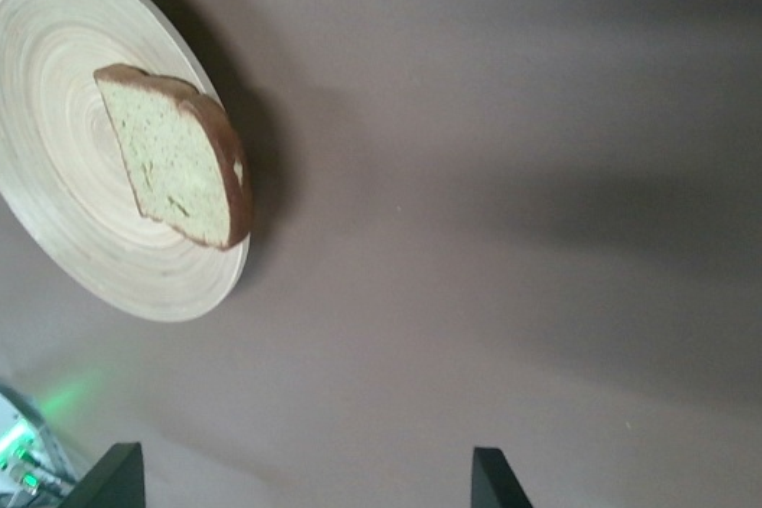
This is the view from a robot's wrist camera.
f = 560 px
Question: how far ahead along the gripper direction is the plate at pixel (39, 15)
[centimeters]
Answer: 26.6 centimeters.

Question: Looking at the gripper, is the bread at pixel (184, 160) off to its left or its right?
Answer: Left.

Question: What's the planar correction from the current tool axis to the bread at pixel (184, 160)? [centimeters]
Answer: Left 9.3 centimeters and up 9.7 centimeters.

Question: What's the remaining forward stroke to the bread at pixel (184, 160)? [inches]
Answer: 8.0 inches.

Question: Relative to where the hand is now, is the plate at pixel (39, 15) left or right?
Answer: Left.

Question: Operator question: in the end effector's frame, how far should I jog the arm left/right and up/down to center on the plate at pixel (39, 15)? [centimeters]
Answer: Left 21.2 centimeters and up 20.6 centimeters.

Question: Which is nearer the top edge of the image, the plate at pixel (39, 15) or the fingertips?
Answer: The plate at pixel (39, 15).

